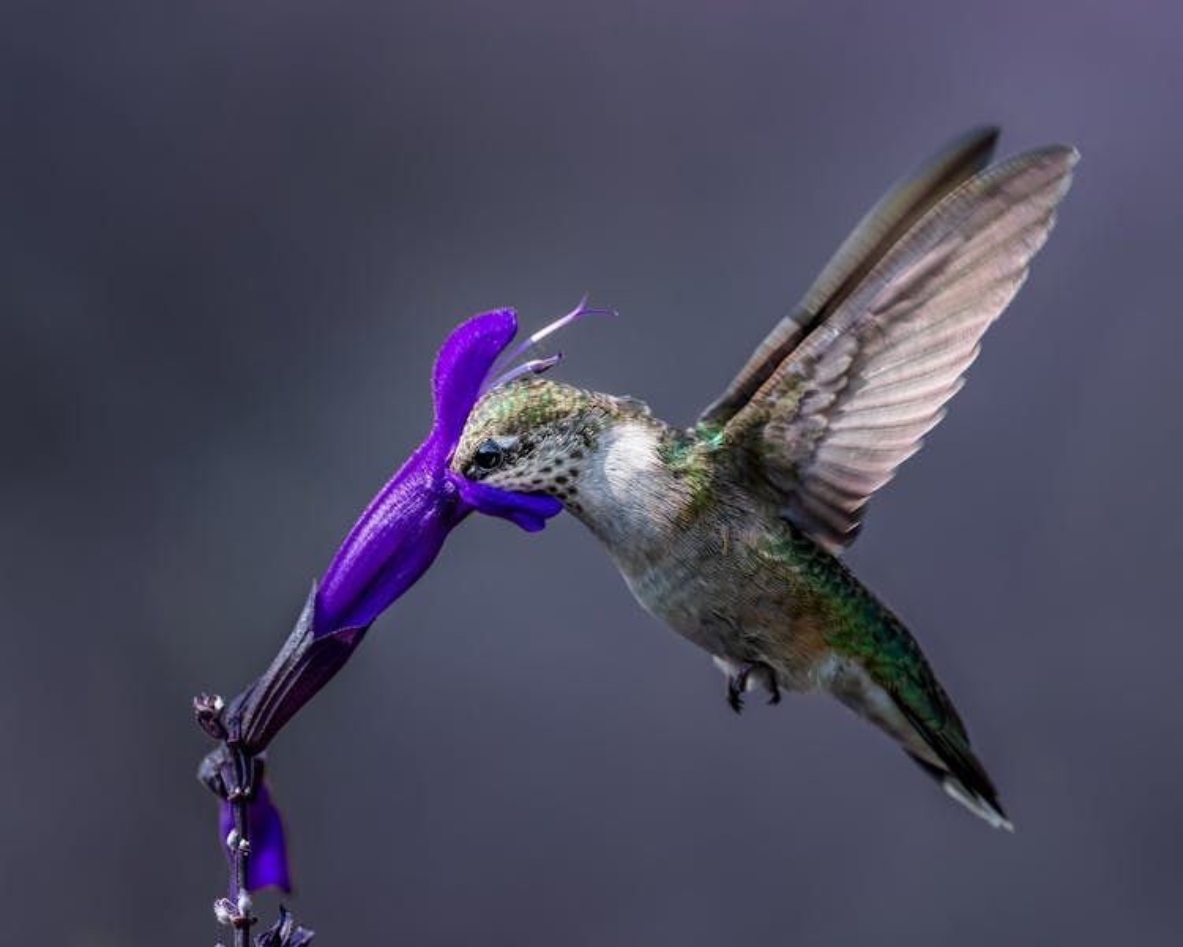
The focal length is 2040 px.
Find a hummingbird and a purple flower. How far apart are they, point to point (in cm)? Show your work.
Hummingbird: at (802, 455), depth: about 22.6 cm
Purple flower: at (374, 573), depth: about 21.2 cm
Gap across the image: about 4.7 cm
Depth gap = 22.6 - 21.2 = 1.4 cm
Total distance = sqrt(gap across the image^2 + depth gap^2) = sqrt(4.7^2 + 1.4^2) = 4.9 cm
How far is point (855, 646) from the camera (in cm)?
24.1
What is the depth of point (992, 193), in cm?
20.4
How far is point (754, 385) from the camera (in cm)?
22.9
